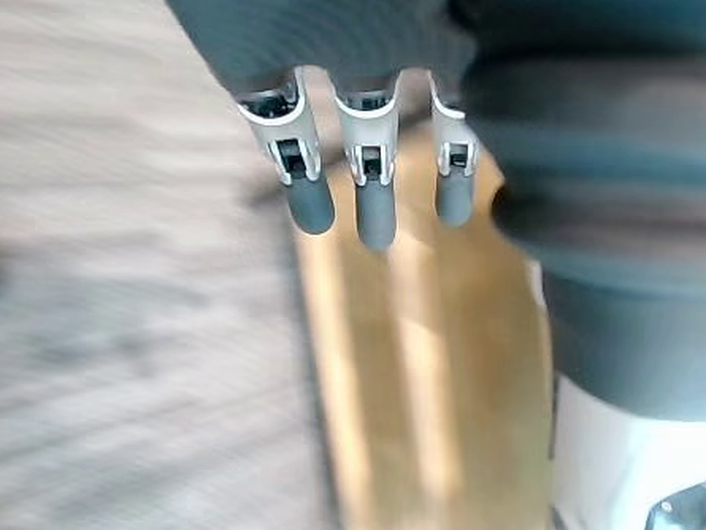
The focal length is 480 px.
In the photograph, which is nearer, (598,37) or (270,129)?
(598,37)

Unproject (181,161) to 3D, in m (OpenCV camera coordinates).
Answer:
(-0.212, -0.129, 0.642)

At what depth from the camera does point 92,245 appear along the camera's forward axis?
0.576 metres

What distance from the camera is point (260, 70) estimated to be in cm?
8.3

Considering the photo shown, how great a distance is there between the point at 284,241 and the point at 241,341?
0.158 meters

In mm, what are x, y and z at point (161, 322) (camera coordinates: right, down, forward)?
(-233, 72, 613)

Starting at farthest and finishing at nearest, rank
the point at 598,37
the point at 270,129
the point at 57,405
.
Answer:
1. the point at 57,405
2. the point at 270,129
3. the point at 598,37

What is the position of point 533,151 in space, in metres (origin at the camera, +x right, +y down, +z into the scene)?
(0.019, -0.012, 0.050)

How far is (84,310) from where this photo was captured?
566 mm

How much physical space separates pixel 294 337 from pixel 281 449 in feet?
0.541

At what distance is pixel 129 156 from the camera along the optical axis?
607 mm

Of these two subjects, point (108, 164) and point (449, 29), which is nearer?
point (449, 29)

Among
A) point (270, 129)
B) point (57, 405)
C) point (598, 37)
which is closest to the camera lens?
point (598, 37)

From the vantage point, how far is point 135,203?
60.7 cm

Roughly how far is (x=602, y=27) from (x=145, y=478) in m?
0.665

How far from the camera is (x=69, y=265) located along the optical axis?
562 millimetres

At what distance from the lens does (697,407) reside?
49 mm

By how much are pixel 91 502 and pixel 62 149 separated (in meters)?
0.388

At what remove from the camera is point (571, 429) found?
62mm

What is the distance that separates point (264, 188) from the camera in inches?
27.85

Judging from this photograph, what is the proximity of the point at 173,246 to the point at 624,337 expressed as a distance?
24.80 inches

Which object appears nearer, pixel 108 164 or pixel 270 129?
pixel 270 129
